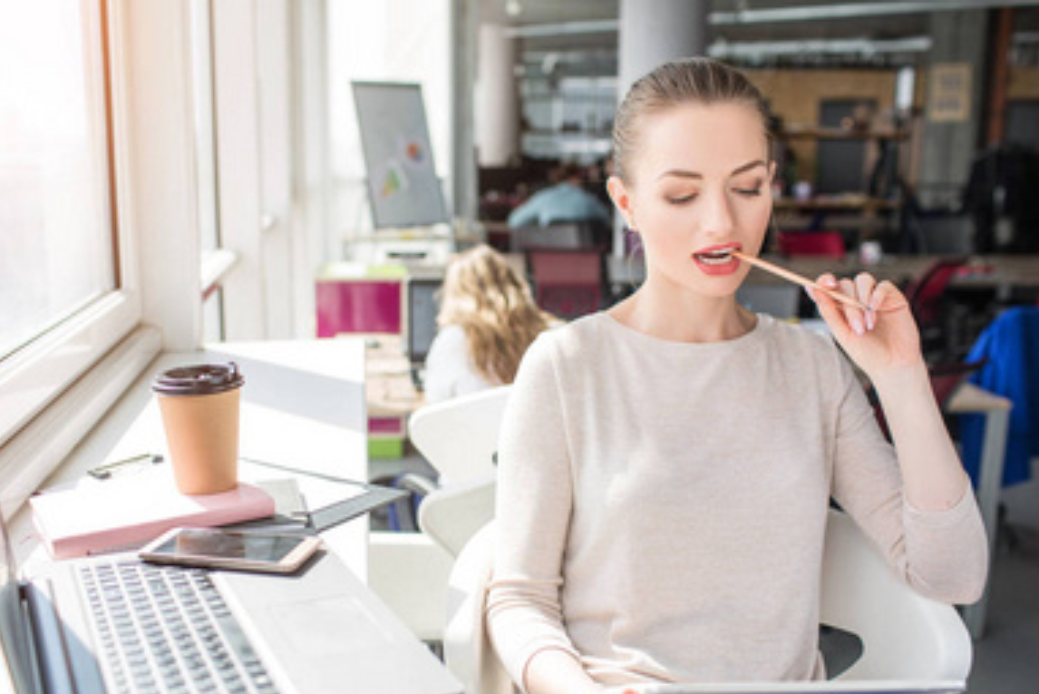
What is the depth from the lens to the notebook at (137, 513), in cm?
126.6
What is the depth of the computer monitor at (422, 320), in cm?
407.8
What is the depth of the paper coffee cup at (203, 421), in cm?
131.4
